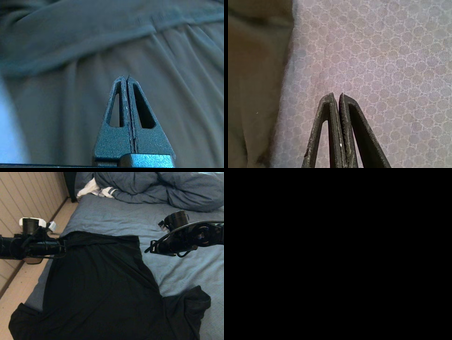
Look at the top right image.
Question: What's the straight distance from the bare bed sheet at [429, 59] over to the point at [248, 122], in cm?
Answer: About 14.3 cm.

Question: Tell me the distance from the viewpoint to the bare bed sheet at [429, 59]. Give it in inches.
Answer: About 6.5 in.

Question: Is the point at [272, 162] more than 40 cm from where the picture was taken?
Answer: No.

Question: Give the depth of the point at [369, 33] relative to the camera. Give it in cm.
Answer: About 17.1 cm.

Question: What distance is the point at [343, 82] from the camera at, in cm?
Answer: About 17.4 cm.

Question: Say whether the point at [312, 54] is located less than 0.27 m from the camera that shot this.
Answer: Yes.

